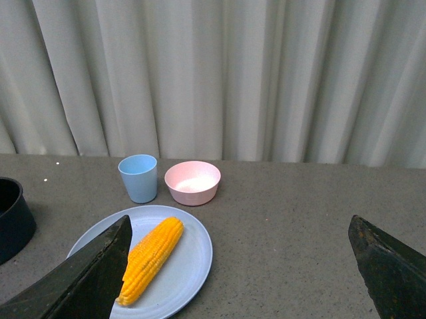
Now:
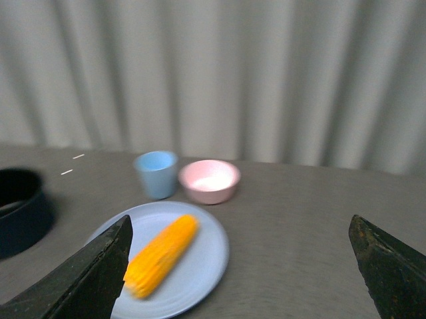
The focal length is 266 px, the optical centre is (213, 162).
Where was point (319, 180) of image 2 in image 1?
[301, 176]
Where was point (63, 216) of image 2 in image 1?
[42, 226]
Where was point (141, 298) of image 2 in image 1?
[126, 305]
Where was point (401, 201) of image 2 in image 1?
[379, 192]
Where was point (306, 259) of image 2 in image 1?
[291, 255]
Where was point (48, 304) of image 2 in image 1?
on the gripper
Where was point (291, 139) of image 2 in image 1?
[272, 137]
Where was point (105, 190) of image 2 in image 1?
[86, 197]
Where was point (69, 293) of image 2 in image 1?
on the gripper
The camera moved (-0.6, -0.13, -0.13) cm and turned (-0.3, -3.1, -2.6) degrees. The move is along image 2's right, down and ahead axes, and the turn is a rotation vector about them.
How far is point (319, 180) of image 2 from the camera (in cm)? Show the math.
Match in image 1: (301, 176)
Lens distortion: small
With the camera's turn undone = (301, 176) rotated by (0.3, 3.1, 2.6) degrees = (317, 179)
Disparity in x = 317 - 319 = -2 px, too small to triangulate
Estimated depth ≈ 61.7 cm
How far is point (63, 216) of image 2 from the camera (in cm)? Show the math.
Match in image 1: (42, 226)
Lens distortion: small
With the camera's turn undone = (42, 226) rotated by (0.3, 3.1, 2.6) degrees = (59, 215)
Disparity in x = 59 - 63 = -4 px, too small to triangulate
Estimated depth ≈ 50.5 cm
